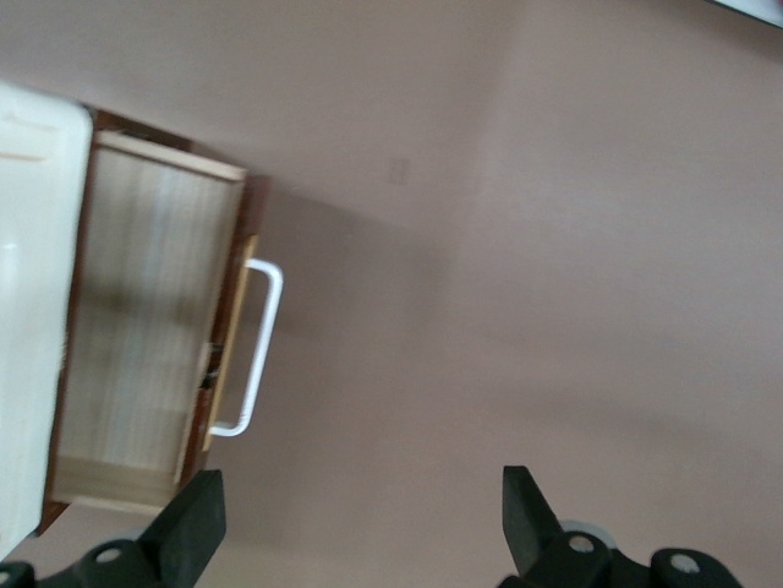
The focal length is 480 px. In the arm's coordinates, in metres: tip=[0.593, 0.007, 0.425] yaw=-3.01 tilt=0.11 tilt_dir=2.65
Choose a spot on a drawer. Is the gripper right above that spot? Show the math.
Drawer: at (135, 331)
Spot straight below the gripper: (352, 266)
Error right in the image ≈ -0.205 m
Error up in the image ≈ -0.037 m
Image right, in the arm's axes = (cos(yaw), sin(yaw)) = (cos(-3.01), sin(-3.01)) = (-0.991, -0.131)
Image up, in the arm's axes = (-sin(yaw), cos(yaw)) = (0.131, -0.991)
Move = error right × image right + error up × image up = -0.205 × (-0.991, -0.131) + (-0.037) × (0.131, -0.991) = (0.198, 0.064) m
Goal = tip + move = (0.593, 0.007) + (0.198, 0.064) = (0.791, 0.071) m
Distance to move = √(0.198² + 0.064²) = 0.208 m
Lined up (within 0.02 m)? 0.208 ≥ 0.02, so no
